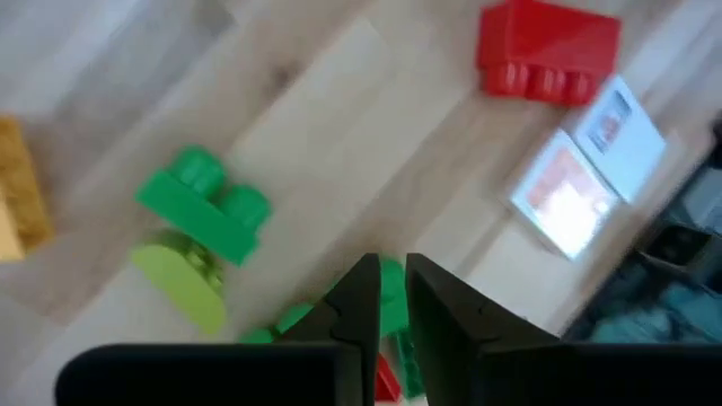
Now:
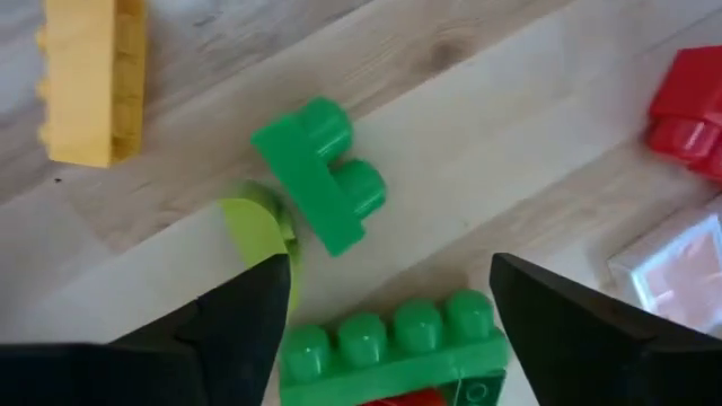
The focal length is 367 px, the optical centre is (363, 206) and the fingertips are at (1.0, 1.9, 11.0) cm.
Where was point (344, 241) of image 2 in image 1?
[242, 252]
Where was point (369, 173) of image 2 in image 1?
[247, 194]
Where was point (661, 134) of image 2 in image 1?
[491, 81]
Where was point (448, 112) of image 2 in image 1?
[304, 119]
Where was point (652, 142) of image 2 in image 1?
[488, 89]
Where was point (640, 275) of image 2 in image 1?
[521, 200]
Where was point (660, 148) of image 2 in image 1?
[495, 91]
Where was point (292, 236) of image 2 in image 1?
[200, 261]
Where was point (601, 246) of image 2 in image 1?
[489, 183]
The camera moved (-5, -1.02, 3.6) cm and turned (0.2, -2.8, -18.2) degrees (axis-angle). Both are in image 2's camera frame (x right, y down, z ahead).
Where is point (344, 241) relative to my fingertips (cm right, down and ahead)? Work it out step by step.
In image 1: (242, 252)
Lens distortion: small
Without the rotation = (242, 252) rotated by (-0.2, 2.8, 18.2) degrees = (253, 216)
Parallax in x = 253 − 344 = -91 px
Pixels from centre = 253 − 363 = -110 px
Depth = (focal length × move right − pixels from centre × move ahead) ÷ parallax = (367 × (-5) − (-110) × 3.6) ÷ (-91) = (-1835 − (-396)) ÷ (-91) = -1439 ÷ (-91) = 15.8 cm
Right of the camera = (x − centre x) × depth ÷ focal length = (344 − 363) × 15.8 ÷ 367 = -0.8 cm
Down from the camera = (y − centre y) × depth ÷ focal length = (241 − 206) × 15.8 ÷ 367 = 1.5 cm
Offset = (right, down, depth) − fingertips = (-0.8, 1.5, 15.8) − (1.0, 1.9, 11.0) = (-1.8, -0.4, 4.8) cm
Between the fingers? no
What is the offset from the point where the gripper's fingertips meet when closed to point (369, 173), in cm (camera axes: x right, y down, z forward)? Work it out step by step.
In image 1: (247, 194)
Lens distortion: small
Without the rotation = (247, 194) rotated by (-0.2, 2.8, 18.2) degrees = (275, 163)
Parallax in x = 275 − 369 = -94 px
Pixels from centre = 275 − 363 = -88 px
Depth = (focal length × move right − pixels from centre × move ahead) ÷ parallax = (367 × (-5) − (-88) × 3.6) ÷ (-94) = (-1835 − (-316.8)) ÷ (-94) = -1518.2 ÷ (-94) = 16.2 cm
Right of the camera = (x − centre x) × depth ÷ focal length = (369 − 363) × 16.2 ÷ 367 = 0.3 cm
Down from the camera = (y − centre y) × depth ÷ focal length = (173 − 206) × 16.2 ÷ 367 = -1.5 cm
Offset = (right, down, depth) − fingertips = (0.3, -1.5, 16.2) − (1.0, 1.9, 11.0) = (-0.7, -3.4, 5.2) cm
Between the fingers? no
